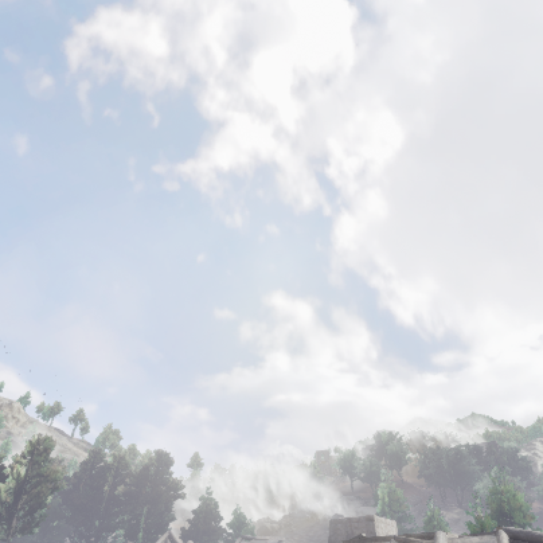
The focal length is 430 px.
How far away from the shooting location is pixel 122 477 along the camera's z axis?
64.5m

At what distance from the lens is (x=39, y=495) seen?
4383 cm

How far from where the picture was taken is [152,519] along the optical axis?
64.4 meters

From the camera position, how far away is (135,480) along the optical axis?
210 ft

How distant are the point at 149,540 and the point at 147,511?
3.38m

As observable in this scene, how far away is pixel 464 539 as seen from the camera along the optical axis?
1920 cm

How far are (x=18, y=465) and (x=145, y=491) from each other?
24648 millimetres

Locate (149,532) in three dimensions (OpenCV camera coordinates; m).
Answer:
(-15.58, 33.43, 61.37)

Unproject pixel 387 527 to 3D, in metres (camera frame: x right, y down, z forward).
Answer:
(10.38, 22.23, 40.81)

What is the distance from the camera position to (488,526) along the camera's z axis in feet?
84.9

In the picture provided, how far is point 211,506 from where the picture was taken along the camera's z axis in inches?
2968

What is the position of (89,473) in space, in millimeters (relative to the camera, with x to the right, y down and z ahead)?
(-28450, 31286, 73538)

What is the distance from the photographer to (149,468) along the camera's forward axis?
65662mm

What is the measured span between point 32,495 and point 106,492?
758 inches

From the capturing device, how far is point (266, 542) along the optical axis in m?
45.6
